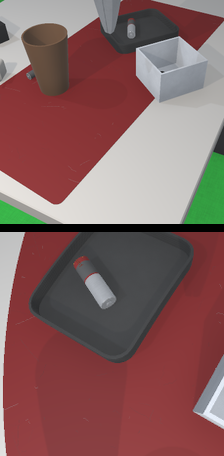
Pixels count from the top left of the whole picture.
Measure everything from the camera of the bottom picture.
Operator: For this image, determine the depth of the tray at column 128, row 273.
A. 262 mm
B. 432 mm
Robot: A
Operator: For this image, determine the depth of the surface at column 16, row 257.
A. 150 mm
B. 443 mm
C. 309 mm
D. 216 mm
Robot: C
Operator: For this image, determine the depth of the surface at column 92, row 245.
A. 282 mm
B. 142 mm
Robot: A
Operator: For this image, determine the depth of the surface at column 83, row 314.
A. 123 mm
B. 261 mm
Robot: B
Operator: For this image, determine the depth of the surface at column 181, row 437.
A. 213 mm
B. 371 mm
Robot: A
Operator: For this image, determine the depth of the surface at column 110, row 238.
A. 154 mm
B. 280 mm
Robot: B
